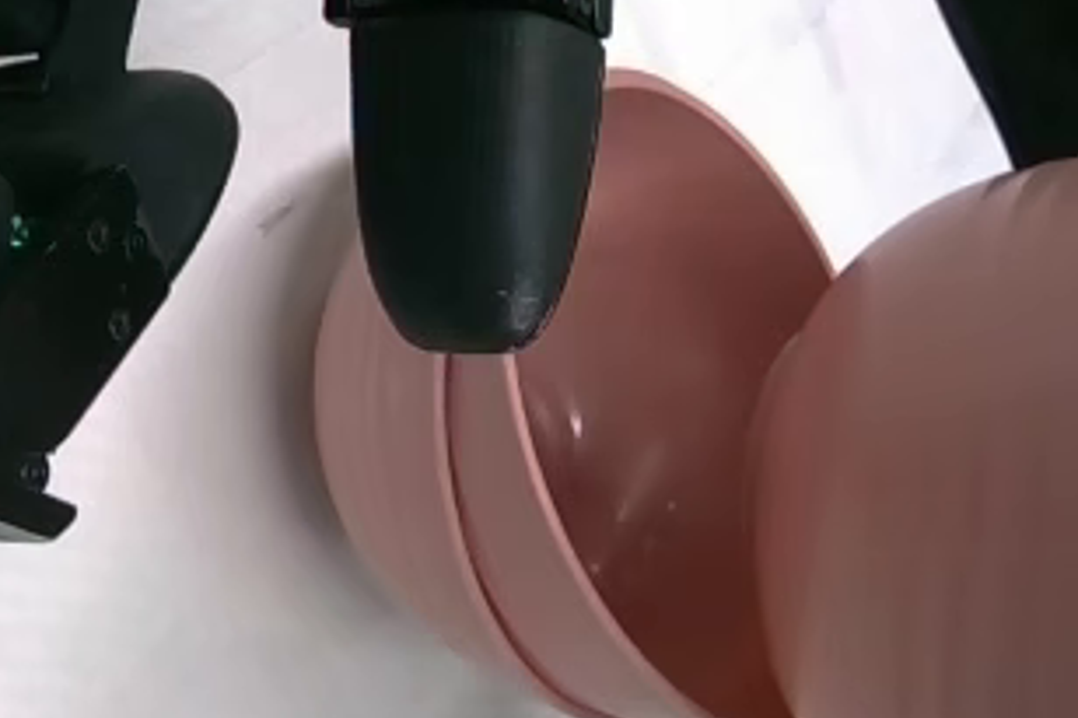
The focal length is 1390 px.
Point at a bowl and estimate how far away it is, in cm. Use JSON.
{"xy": [603, 453], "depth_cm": 31.2}
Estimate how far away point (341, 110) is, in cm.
29.4
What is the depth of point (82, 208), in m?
0.118
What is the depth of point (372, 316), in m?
0.241
